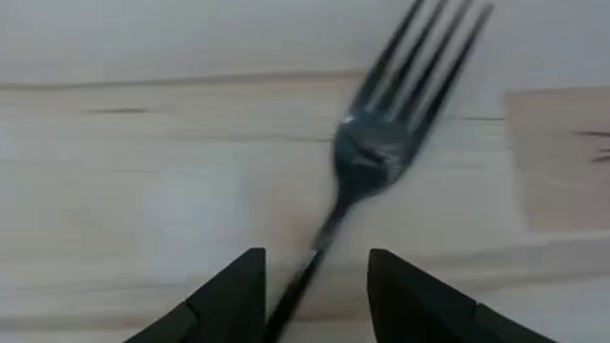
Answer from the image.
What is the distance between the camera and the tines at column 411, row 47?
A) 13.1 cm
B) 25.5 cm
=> A) 13.1 cm
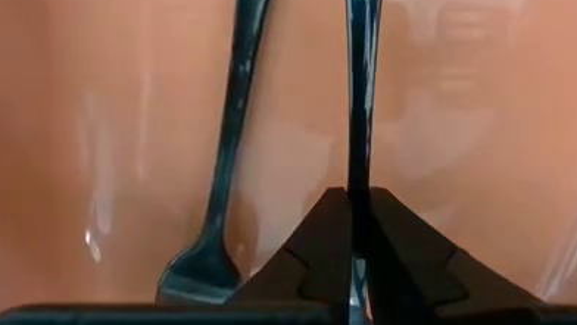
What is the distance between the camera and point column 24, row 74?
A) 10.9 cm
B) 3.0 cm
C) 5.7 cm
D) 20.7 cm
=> A) 10.9 cm
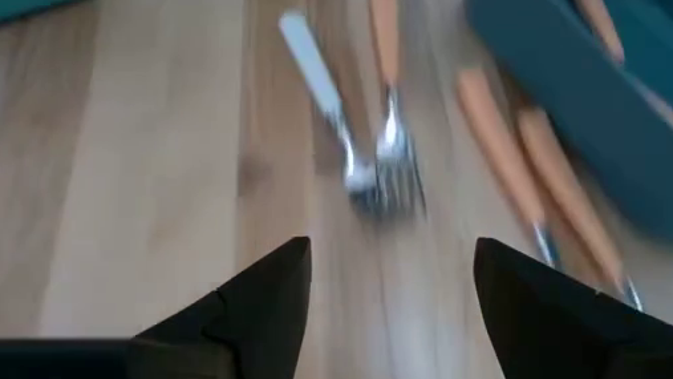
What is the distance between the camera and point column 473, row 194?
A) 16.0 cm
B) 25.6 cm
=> B) 25.6 cm
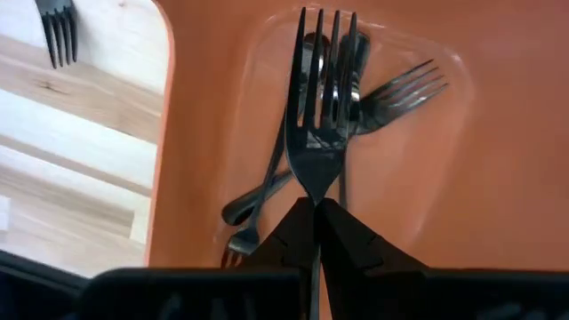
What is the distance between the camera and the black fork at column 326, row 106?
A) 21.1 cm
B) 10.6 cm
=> B) 10.6 cm
